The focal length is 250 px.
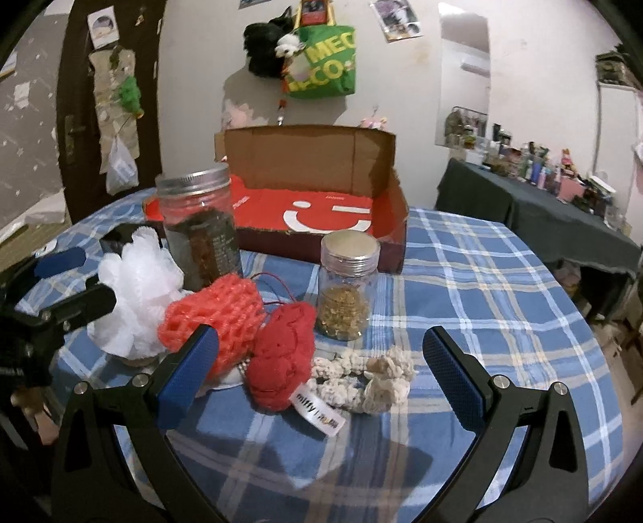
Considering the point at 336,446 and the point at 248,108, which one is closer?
the point at 336,446

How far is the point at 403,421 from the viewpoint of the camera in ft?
0.418

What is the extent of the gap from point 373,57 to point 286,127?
3.151 feet

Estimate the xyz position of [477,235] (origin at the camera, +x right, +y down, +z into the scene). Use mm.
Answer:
(273, -36, 367)

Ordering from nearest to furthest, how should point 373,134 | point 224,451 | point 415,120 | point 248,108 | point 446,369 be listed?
1. point 446,369
2. point 224,451
3. point 373,134
4. point 415,120
5. point 248,108

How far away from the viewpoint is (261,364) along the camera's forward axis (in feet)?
0.419

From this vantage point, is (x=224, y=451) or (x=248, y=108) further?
(x=248, y=108)

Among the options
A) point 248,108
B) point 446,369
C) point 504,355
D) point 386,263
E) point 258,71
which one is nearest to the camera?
point 446,369

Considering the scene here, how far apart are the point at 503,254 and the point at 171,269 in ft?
1.387

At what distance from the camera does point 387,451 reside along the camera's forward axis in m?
0.109

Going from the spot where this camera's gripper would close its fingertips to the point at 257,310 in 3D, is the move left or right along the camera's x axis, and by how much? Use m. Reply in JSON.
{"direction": "left", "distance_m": 0.040}

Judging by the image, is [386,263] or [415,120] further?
[415,120]

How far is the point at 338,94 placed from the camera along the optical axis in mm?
977

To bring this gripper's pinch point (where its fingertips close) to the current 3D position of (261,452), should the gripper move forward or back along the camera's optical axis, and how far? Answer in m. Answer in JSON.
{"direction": "back", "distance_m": 0.020}

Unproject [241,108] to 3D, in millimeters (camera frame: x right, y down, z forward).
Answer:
(-437, -833, 1169)

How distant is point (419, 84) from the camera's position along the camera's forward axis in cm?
96.5

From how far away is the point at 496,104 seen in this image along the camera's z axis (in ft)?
2.943

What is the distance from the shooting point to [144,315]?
123 millimetres

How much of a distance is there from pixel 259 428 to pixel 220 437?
0.026 metres

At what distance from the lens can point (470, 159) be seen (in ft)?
3.358

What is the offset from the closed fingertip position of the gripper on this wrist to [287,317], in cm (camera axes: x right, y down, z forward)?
(-2.1, 0.1, 2.1)

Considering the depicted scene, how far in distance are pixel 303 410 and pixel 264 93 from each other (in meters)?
1.441

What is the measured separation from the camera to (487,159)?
3.157ft

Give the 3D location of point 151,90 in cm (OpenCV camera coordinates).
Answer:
(-112.9, -111.6, 109.7)

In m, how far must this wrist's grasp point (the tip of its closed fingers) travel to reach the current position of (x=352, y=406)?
0.061

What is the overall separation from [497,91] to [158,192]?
1547 mm

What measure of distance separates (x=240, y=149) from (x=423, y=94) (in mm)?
1053
